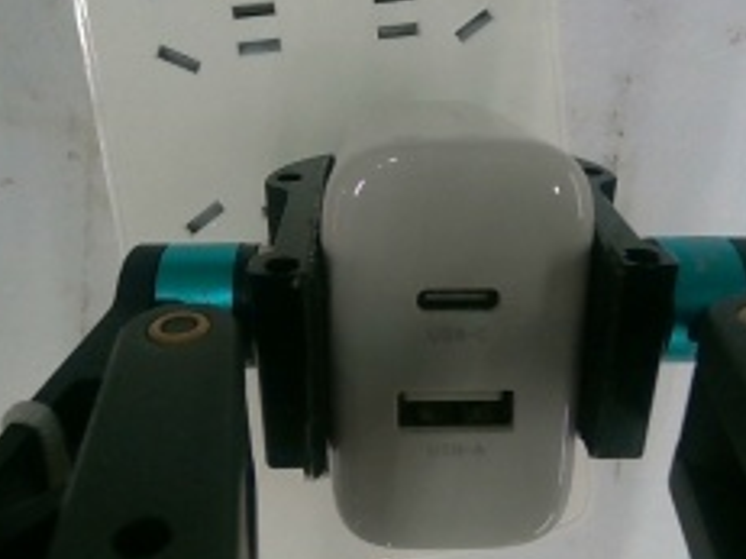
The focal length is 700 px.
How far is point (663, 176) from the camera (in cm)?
17.1
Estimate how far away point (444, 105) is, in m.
0.13
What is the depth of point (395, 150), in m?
0.09
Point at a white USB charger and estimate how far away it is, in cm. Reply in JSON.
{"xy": [453, 344], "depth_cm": 9.1}
